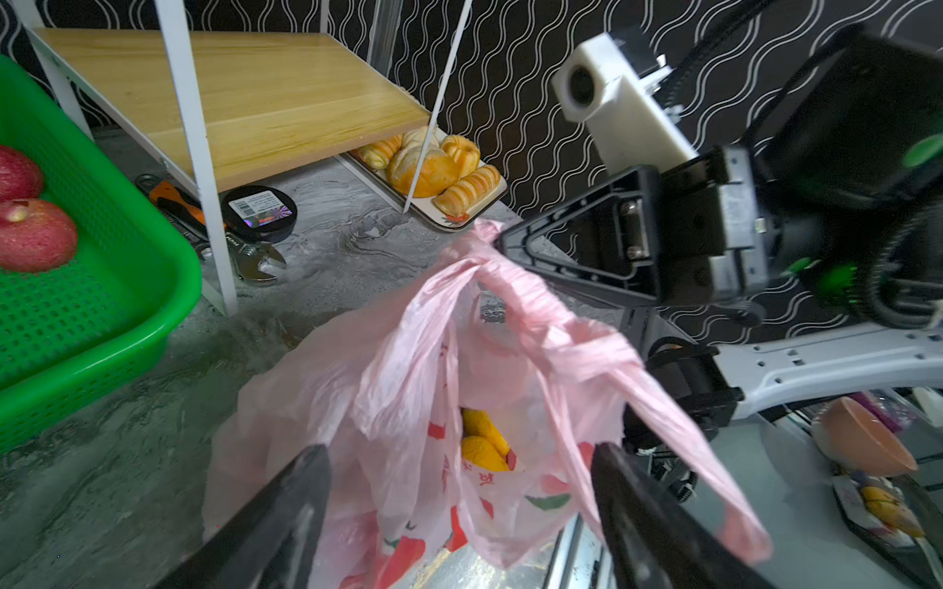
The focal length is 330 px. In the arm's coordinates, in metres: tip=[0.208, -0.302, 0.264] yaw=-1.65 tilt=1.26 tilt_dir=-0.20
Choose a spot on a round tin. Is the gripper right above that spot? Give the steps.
Round tin: at (260, 211)
Going straight down, the gripper lands at: (343, 567)
Error right in the picture ≈ -0.180 m
Error up in the picture ≈ 0.315 m
Picture right, in the arm's axes = (cos(yaw), sin(yaw)) = (cos(-1.65), sin(-1.65)) = (-0.079, -0.997)
Picture up, in the arm's axes = (-sin(yaw), cos(yaw)) = (0.997, -0.079)
Move = error right × picture right + error up × picture up = -0.180 × (-0.079, -0.997) + 0.315 × (0.997, -0.079) = (0.328, 0.155) m
New position = tip + move = (0.208, -0.302) + (0.328, 0.155) = (0.536, -0.147) m
Length of the move = √(0.328² + 0.155²) = 0.363 m
Lined up (within 0.02 m)? 0.363 ≥ 0.02, so no
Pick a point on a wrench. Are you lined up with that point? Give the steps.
Wrench: at (256, 258)
Going straight down, the gripper lands at: (343, 567)
Error right in the picture ≈ -0.163 m
Error up in the picture ≈ 0.253 m
Picture right, in the arm's axes = (cos(yaw), sin(yaw)) = (cos(-1.65), sin(-1.65)) = (-0.079, -0.997)
Picture up, in the arm's axes = (-sin(yaw), cos(yaw)) = (0.997, -0.079)
Move = error right × picture right + error up × picture up = -0.163 × (-0.079, -0.997) + 0.253 × (0.997, -0.079) = (0.265, 0.143) m
New position = tip + move = (0.208, -0.302) + (0.265, 0.143) = (0.473, -0.159) m
Length of the move = √(0.265² + 0.143²) = 0.301 m
Lined up (within 0.02 m)? 0.301 ≥ 0.02, so no
